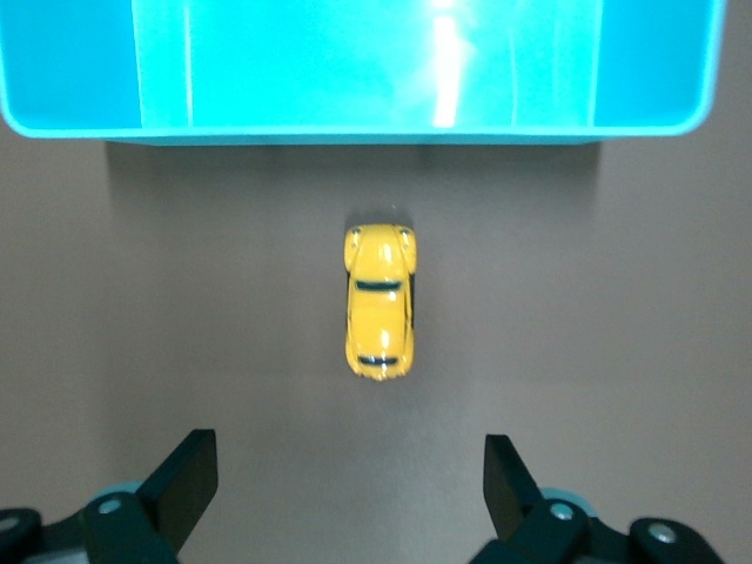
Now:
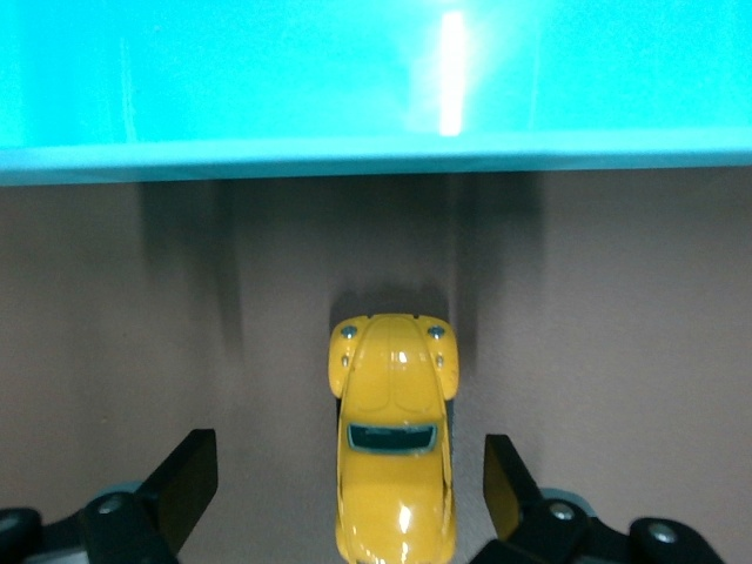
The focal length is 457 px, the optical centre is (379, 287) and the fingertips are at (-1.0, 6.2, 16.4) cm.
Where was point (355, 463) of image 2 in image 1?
[358, 297]
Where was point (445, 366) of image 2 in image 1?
[409, 252]
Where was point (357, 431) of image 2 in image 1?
[360, 284]
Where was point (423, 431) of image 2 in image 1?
[396, 284]
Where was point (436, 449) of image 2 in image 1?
[402, 294]
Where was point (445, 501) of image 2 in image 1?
[407, 323]
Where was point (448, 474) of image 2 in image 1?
[409, 311]
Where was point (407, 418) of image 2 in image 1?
[387, 276]
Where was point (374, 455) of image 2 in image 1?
[368, 293]
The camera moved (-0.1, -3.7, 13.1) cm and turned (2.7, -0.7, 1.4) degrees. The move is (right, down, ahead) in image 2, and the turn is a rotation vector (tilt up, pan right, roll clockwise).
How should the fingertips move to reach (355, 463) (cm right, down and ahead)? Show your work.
Match in image 1: (358, 297)
Lens distortion: small
Without the rotation = (358, 297) rotated by (-2.7, 0.7, -1.4) degrees = (364, 319)
Parallax in y = 319 − 463 = -144 px
Pixels from centre = 319 − 287 = 32 px
Depth = (focal length × move down − pixels from centre × move ahead) / parallax = (457 × (-3.7) − 32 × 13.1) / (-144) = (-1690.9 − 419.2) / (-144) = -2110.1 / (-144) = 14.7 cm
Right of the camera = (x − centre x) × depth / focal length = (355 − 379) × 14.7 / 457 = -0.8 cm
Down from the camera = (y − centre y) × depth / focal length = (463 − 287) × 14.7 / 457 = 5.7 cm
From the fingertips = (right, down, depth) − fingertips = (-0.8, 5.7, 14.7) − (-1.0, 6.2, 16.4) = (0.2, -0.5, -1.7) cm
Between the fingers? yes
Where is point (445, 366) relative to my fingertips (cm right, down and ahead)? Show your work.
Match in image 1: (409, 252)
Lens distortion: small
Without the rotation = (409, 252) rotated by (-2.7, 0.7, -1.4) degrees = (414, 273)
Parallax in y = 273 − 366 = -93 px
Pixels from centre = 273 − 287 = -14 px
Depth = (focal length × move down − pixels from centre × move ahead) / parallax = (457 × (-3.7) − (-14) × 13.1) / (-93) = (-1690.9 − (-183.4)) / (-93) = -1507.5 / (-93) = 16.2 cm
Right of the camera = (x − centre x) × depth / focal length = (445 − 379) × 16.2 / 457 = 2.3 cm
Down from the camera = (y − centre y) × depth / focal length = (366 − 287) × 16.2 / 457 = 2.8 cm
From the fingertips = (right, down, depth) − fingertips = (2.3, 2.8, 16.2) − (-1.0, 6.2, 16.4) = (3.3, -3.4, -0.2) cm
Between the fingers? no
